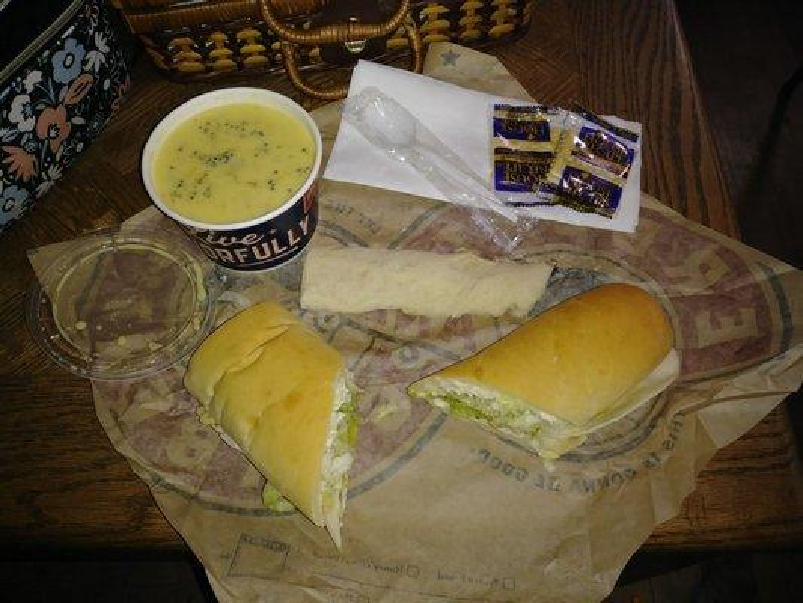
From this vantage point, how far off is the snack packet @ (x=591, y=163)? 22.3in
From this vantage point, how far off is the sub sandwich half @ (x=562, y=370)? 20.0in
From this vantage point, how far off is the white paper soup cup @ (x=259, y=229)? 19.5in
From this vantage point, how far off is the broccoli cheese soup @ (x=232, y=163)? 20.1in
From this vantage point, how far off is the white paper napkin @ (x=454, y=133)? 22.8in
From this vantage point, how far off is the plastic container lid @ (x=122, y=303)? 21.7in
